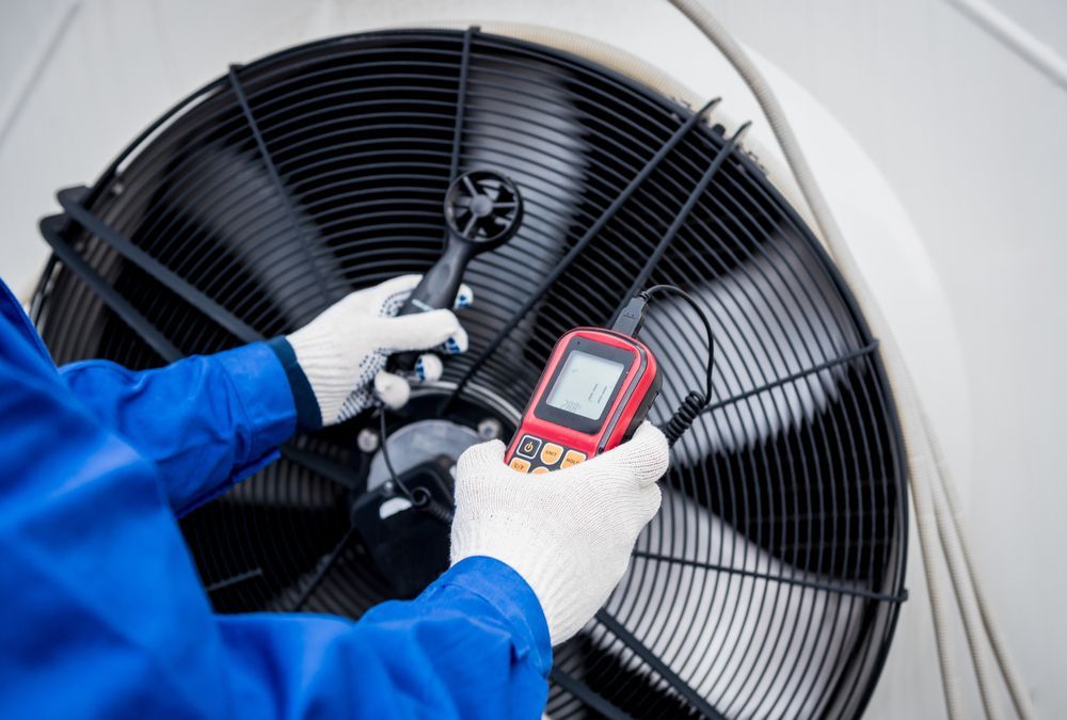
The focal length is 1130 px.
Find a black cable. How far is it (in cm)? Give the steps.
Location: (635, 325)
Edges: (650, 287), (690, 426)
Span in the image = √((690 − 650)² + (426 − 287)²) = 145 px
Real span ≈ 9.9 cm
Depth = focal length × real span / span in the image = 1130 × 9.9 / 145 = 77.2 cm
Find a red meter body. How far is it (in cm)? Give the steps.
Location: (585, 400)
Edges: (518, 469), (640, 342)
Span in the image = √((640 − 518)² + (469 − 342)²) = 176 px
Real span ≈ 11.9 cm
Depth = focal length × real span / span in the image = 1130 × 11.9 / 176 = 76.4 cm
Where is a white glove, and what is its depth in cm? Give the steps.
Location: (560, 521)
Edges: (454, 540), (658, 504)
Span in the image = √((658 − 454)² + (540 − 504)²) = 207 px
Real span ≈ 13.5 cm
Depth = focal length × real span / span in the image = 1130 × 13.5 / 207 = 73.7 cm
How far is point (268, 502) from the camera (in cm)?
96.7
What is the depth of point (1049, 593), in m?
0.848
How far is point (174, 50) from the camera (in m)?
1.043
